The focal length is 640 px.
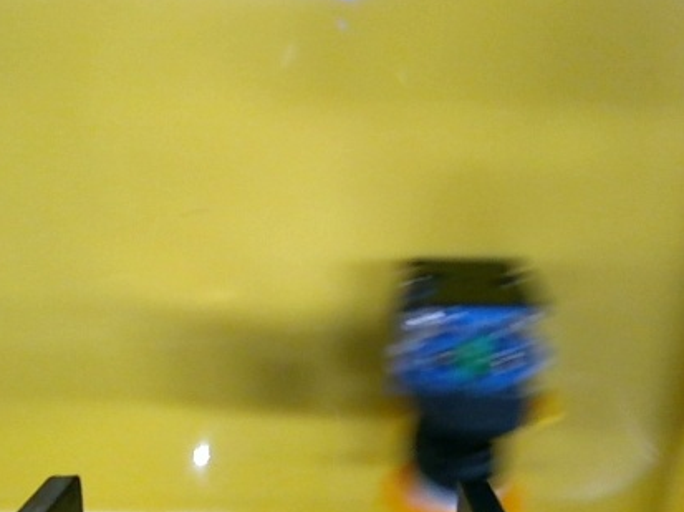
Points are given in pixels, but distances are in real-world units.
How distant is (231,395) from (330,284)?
5.2 cm

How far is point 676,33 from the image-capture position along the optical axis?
153 mm

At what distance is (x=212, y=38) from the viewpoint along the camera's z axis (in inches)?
6.15

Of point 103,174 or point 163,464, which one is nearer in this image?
point 103,174

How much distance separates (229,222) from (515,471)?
0.414ft

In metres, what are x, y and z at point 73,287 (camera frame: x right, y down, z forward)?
(-0.080, 0.009, 0.188)

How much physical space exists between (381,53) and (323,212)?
0.146ft

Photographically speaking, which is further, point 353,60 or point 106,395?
point 106,395

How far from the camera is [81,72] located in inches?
6.31

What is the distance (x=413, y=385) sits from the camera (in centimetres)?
16.8

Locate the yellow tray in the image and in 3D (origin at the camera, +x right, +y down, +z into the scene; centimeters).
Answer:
[118,193], at (-6.2, -1.7, 17.4)

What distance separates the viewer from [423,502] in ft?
0.601

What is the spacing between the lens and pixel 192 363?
19.9 centimetres

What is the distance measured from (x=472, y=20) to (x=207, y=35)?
0.064 metres

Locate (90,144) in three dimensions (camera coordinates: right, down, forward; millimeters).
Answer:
(-67, -30, 169)

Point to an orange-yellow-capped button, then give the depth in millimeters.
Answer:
(467, 342), 162 millimeters

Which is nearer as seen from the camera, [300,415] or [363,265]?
[363,265]

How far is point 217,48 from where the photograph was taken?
15.7cm

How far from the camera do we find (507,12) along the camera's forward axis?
152 mm
